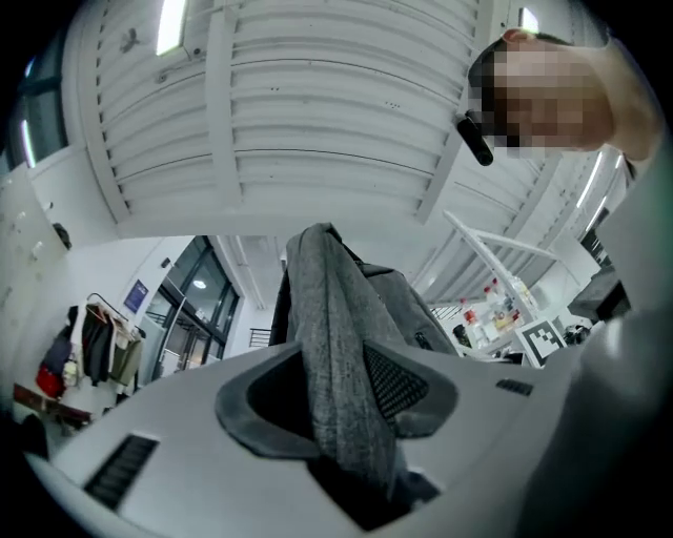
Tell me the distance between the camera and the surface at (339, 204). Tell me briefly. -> Maybe 1.46 m.
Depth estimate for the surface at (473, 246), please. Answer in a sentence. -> It's 0.47 m away.
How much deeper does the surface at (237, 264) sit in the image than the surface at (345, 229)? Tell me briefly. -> by 2.84 m
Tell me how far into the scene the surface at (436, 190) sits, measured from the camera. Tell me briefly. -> 1.27 m or so.
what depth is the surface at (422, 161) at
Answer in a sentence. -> It's roughly 1.21 m from the lens.
